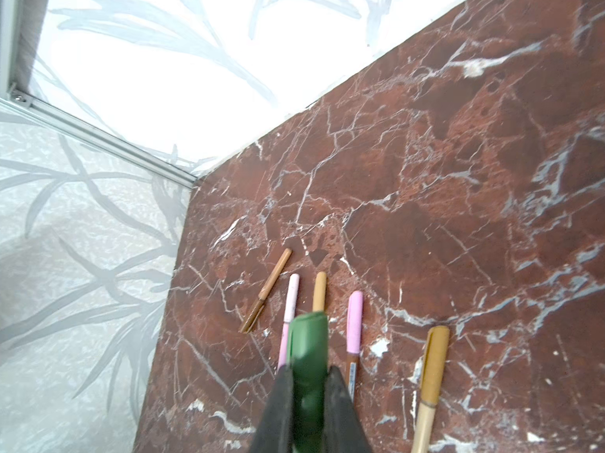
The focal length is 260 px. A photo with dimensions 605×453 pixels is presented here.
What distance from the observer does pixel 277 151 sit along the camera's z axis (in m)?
0.500

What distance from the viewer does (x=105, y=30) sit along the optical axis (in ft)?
1.397

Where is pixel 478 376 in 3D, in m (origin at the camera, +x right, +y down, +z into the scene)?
(0.138, 0.110, 0.205)

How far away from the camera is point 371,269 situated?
295mm

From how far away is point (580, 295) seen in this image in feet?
0.592

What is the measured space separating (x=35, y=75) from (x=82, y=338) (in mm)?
495

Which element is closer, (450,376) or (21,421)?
(450,376)

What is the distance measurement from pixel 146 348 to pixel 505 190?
0.755 meters

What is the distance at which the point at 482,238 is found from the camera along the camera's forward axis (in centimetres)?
23.1

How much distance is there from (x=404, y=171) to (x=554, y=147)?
126 millimetres

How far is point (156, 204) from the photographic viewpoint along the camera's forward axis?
721mm

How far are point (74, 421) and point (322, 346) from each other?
28.07 inches

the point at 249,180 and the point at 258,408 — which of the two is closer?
the point at 258,408

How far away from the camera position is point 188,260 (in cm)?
61.8

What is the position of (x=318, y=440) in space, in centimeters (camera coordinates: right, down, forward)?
(0.5, 6.3, 8.3)

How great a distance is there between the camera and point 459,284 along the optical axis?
0.232m

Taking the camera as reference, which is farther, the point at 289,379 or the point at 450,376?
the point at 450,376

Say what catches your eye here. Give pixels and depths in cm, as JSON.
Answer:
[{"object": "green cap", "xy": [307, 336], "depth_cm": 8.9}]
